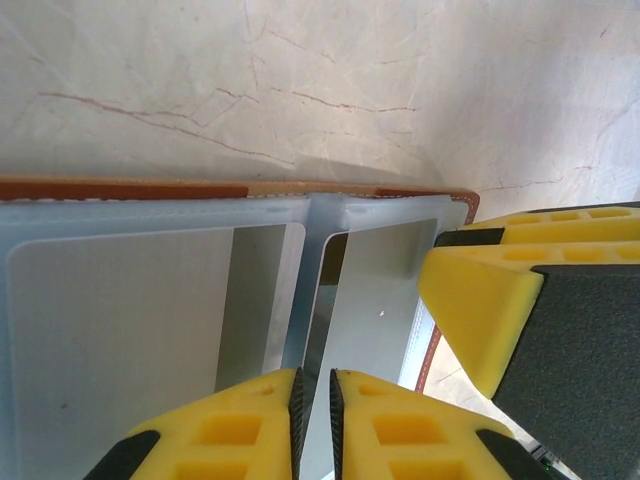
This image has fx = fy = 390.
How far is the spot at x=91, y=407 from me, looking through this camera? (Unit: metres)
0.076 m
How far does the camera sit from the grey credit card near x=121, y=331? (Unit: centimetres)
7.5 cm
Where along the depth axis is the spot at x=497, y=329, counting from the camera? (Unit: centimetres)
9.3 cm
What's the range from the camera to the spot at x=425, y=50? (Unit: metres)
0.105 m
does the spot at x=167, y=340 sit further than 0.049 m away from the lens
Yes
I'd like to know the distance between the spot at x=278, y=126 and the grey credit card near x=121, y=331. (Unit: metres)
0.053 m
